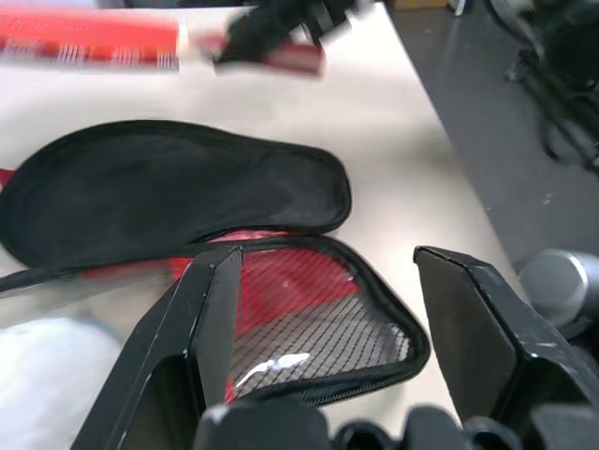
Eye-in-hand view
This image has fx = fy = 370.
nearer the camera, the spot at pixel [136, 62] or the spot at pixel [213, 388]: The spot at pixel [213, 388]
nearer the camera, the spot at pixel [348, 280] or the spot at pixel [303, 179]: The spot at pixel [348, 280]
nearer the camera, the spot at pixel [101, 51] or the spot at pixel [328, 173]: The spot at pixel [101, 51]
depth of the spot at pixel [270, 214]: 28 cm
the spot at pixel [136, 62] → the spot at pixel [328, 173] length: 16 cm
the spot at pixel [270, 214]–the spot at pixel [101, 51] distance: 16 cm
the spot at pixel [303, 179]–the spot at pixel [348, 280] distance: 11 cm
